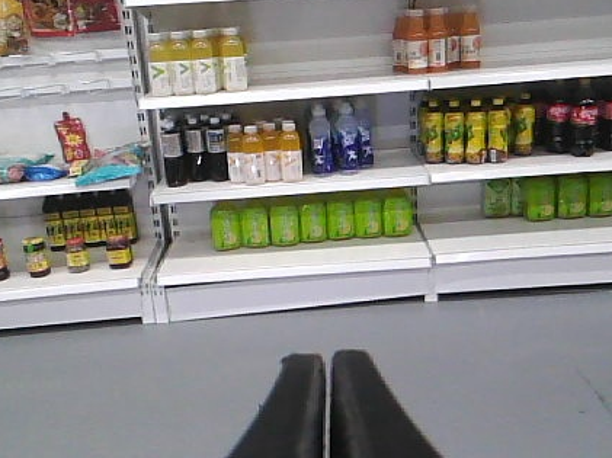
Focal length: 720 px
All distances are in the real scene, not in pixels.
A straight line from pixel (611,438) to pixel (29,194) would be 1.76 m long.
From the lens, pixel (348,102) is about 2.35 m away.
Pixel (410,21) has a depth from the camera of 2.24 m.
